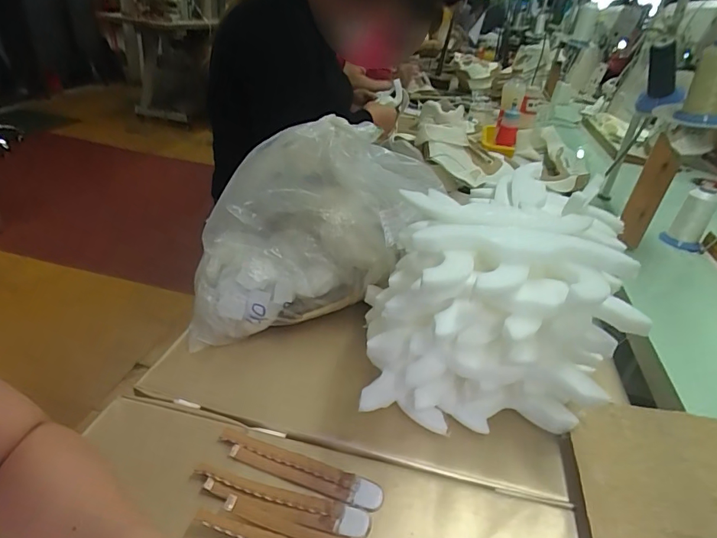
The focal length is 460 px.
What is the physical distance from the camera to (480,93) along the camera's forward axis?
62.80 inches

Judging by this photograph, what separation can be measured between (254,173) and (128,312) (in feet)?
4.301

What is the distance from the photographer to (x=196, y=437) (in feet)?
1.389

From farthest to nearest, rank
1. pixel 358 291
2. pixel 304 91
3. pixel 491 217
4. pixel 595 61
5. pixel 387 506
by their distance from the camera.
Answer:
1. pixel 595 61
2. pixel 304 91
3. pixel 358 291
4. pixel 491 217
5. pixel 387 506

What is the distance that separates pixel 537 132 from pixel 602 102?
2.203ft

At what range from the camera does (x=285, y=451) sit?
414mm

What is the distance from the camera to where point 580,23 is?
1.413 metres

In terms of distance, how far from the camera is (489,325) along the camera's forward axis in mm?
430

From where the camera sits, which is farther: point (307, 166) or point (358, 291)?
point (358, 291)

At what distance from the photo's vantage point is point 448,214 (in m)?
0.486

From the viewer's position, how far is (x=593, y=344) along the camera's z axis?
16.56 inches

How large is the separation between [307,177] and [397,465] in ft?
1.089

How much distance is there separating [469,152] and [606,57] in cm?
126.9

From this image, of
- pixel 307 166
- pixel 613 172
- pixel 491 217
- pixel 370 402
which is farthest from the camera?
pixel 613 172

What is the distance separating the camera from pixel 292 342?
0.554 metres

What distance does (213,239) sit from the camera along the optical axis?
0.536 metres

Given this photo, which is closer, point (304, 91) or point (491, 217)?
point (491, 217)

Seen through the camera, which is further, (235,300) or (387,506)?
(235,300)

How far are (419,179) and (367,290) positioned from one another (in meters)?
0.154

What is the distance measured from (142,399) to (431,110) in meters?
1.163

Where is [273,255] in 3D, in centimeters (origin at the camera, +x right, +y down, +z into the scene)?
(-10.1, -1.6, 53.9)

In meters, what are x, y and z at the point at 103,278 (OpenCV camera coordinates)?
(-0.955, 0.036, 1.705)

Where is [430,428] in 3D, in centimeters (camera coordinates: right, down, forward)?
(7.2, 16.1, 46.1)
